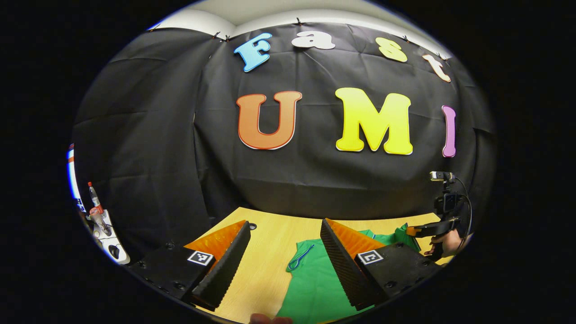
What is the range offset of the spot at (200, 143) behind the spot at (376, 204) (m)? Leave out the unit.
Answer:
0.124
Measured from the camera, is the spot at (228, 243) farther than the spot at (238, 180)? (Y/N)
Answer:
N.
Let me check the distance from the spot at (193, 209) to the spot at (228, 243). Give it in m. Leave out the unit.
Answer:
0.694
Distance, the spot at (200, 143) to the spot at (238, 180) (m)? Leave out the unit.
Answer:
0.296
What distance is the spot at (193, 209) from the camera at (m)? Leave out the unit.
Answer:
0.599
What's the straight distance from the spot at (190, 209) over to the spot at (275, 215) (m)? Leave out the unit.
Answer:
0.444
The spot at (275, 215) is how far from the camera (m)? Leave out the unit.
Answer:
0.596
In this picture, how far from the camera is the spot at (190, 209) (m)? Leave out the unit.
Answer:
0.579
